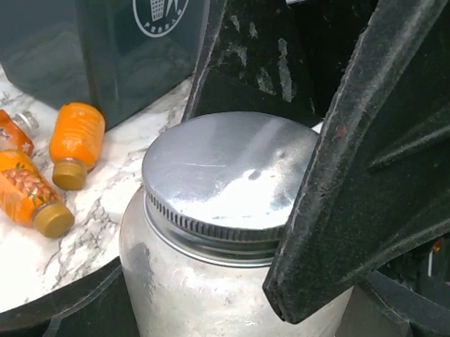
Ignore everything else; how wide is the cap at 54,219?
1.5 inches
